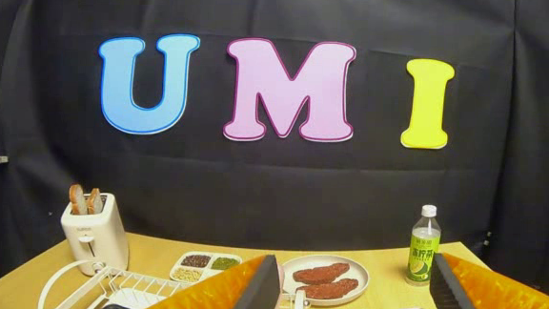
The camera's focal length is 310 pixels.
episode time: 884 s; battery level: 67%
1. The dish rack at pixel x=124, y=291 is how far from the camera? No need to be exact. Reply in plain English.
Somewhere near 0.56 m.
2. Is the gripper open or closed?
It is open.
3. Measure the straight-line distance from the dish rack at pixel x=124, y=291 to the bottle at pixel x=423, y=245. No need to be exact. Reply in plain English.
approx 0.65 m
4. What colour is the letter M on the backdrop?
The letter M is pink.
5. How much farther than the round plate at pixel x=326, y=278 is point x=206, y=13 from the camera? No need to be exact. Reply in plain English.
0.15 m, approximately.
6. Checking: how far is the bottle at pixel x=423, y=245 from my camera right now? No need to be exact. Reply in plain English.
That's 0.55 m.
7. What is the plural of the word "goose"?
Geese
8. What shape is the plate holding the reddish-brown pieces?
The plate is round.
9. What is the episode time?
884 s
